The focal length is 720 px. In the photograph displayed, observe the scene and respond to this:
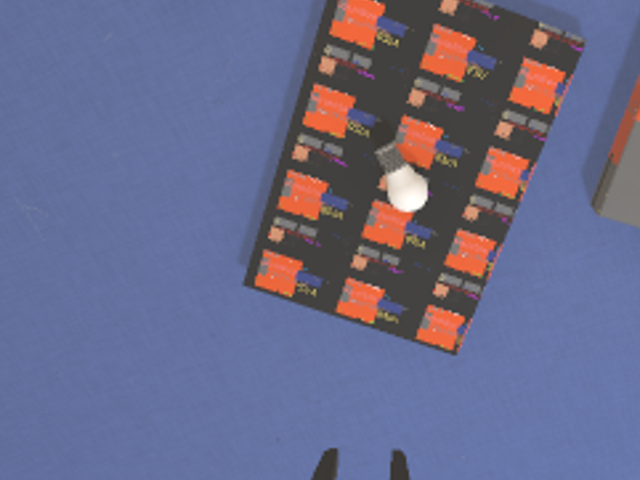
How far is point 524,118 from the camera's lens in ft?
1.317

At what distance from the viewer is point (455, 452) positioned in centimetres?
49.5

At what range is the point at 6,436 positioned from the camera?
0.548 m

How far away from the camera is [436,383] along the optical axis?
480mm

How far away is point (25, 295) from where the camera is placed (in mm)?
509

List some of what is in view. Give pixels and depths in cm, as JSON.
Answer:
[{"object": "bulb", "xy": [402, 181], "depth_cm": 40.5}, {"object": "book", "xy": [444, 120], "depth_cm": 41.0}]

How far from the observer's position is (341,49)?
1.339 ft

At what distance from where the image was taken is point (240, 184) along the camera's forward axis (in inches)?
18.06
